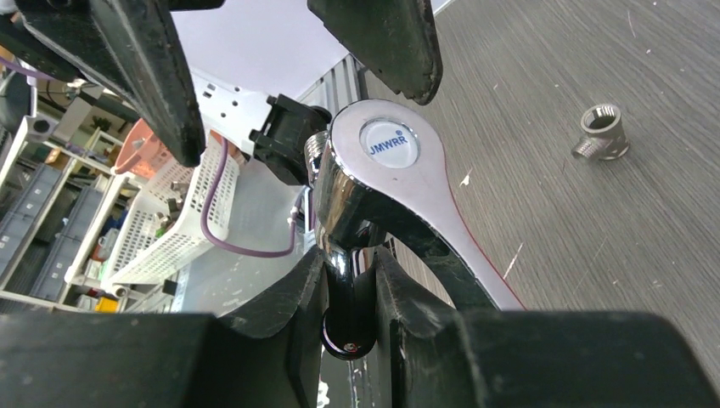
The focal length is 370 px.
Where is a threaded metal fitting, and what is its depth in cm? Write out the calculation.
Position in the image: (604, 144)
Opposite edges: (598, 106), (600, 159)
Apparent size = sqrt((600 - 598)**2 + (159 - 106)**2) = 53 px
True size ~ 4.1 cm
Distance = focal length * true size / apparent size = 370 * 4.1 / 53 = 28.6 cm
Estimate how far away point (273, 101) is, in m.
0.41
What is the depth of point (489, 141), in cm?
38.7
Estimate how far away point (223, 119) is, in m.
0.40
